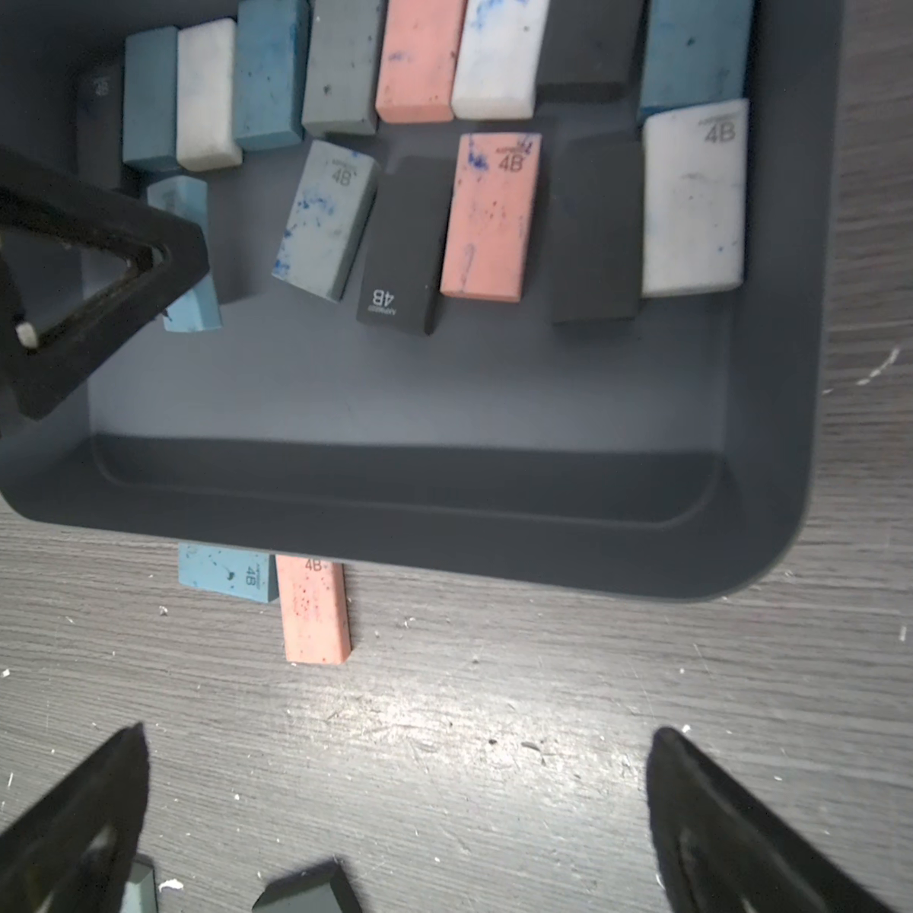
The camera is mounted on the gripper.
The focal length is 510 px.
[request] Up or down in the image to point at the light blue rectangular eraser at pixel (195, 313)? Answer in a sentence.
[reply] Pointing the TCP at the light blue rectangular eraser at pixel (195, 313) means moving it in the image up.
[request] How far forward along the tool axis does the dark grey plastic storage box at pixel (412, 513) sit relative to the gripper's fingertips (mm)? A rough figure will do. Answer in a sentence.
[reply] Only counting the approach direction, the dark grey plastic storage box at pixel (412, 513) is forward of the fingertip plane by 92 mm.
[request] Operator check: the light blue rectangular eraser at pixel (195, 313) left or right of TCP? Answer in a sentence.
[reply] Relative to the end effector, the light blue rectangular eraser at pixel (195, 313) falls on the left.
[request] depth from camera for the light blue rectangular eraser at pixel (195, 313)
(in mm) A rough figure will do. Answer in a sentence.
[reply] Measured from the camera, the light blue rectangular eraser at pixel (195, 313) is 180 mm away.
